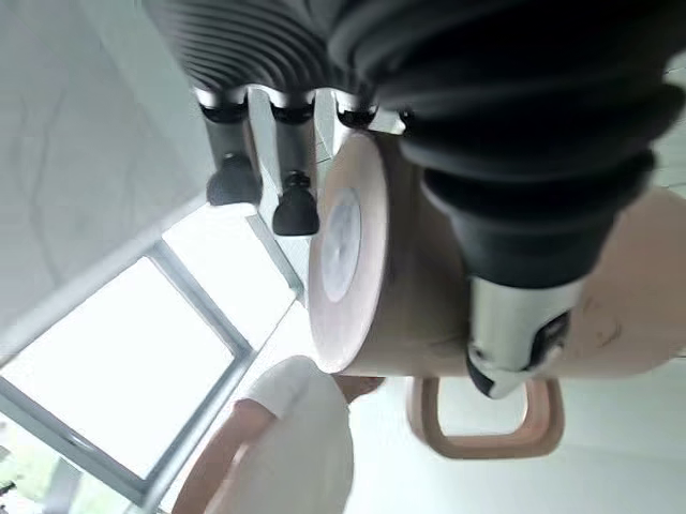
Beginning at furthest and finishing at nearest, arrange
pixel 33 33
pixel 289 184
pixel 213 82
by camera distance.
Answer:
1. pixel 33 33
2. pixel 289 184
3. pixel 213 82

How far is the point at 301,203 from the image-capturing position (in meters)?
0.13

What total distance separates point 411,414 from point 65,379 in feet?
8.11

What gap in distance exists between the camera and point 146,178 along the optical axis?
1995mm

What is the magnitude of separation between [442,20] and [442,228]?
4.8 centimetres

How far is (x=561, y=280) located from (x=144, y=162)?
2383 mm

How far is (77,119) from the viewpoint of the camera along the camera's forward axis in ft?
5.70

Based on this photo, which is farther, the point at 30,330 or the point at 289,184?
the point at 30,330

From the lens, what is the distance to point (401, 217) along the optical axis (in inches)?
3.34

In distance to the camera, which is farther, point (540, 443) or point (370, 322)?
point (540, 443)

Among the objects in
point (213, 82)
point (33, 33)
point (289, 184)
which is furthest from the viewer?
point (33, 33)

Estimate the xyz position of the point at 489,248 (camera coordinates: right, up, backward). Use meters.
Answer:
(0.027, 0.005, -0.066)

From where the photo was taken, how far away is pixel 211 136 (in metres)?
0.11

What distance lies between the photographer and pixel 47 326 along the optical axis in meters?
1.74

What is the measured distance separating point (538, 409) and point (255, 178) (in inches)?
5.58

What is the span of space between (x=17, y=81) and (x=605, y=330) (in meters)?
2.38

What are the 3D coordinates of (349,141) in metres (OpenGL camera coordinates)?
(0.000, 0.043, -0.108)

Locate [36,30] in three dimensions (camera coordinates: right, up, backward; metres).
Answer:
(-1.508, 1.182, -1.581)

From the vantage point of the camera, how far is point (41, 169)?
165.2cm

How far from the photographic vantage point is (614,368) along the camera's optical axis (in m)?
0.12

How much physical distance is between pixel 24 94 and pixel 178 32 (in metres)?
2.29

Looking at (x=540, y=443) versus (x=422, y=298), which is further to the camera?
(x=540, y=443)

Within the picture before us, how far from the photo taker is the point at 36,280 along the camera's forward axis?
1683mm
